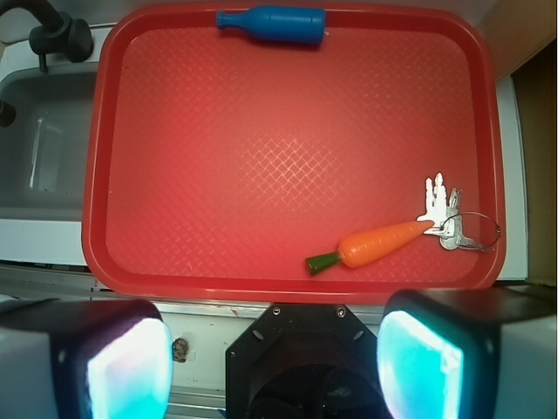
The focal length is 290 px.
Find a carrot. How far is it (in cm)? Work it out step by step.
Position in the image: (359, 249)
Endpoints: (308, 266), (432, 225)
Apparent size = √((432 − 308)² + (266 − 225)²) = 131 px
Real size ≈ 13.0 cm
Distance from the camera = focal length × real size / apparent size = 290 × 13.0 / 131 = 28.8 cm
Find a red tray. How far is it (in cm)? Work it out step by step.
Position in the image: (242, 152)
Endpoints: (90, 148), (500, 156)
Apparent size = √((500 − 90)² + (156 − 148)²) = 410 px
Real size ≈ 41.6 cm
Distance from the camera = focal length × real size / apparent size = 290 × 41.6 / 410 = 29.4 cm
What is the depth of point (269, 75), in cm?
30.0
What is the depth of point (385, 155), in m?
0.289
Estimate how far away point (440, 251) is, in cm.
27.8
